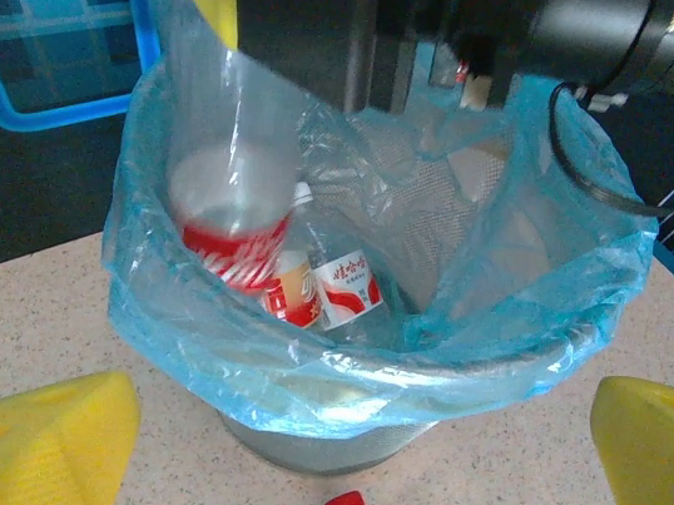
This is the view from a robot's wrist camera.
[request] Please indicate whether the gripper jaws are to the right or left of the upright red-banded bottle seen at column 224, row 217 in the image.
[reply] right
[request] After the gripper moves 4 cm in its pointing direction, are the fingertips short of the point level with the bin seen at column 368, row 364? True or false?
[reply] true
[request] The upright red-banded bottle seen at column 224, row 217 needs to end up where the bin seen at column 368, row 364 is; how far left/right, up/down and forward/back should it go by the camera's axes? Use cm.
[reply] 6.0 cm right / 5.2 cm down / 3.3 cm back
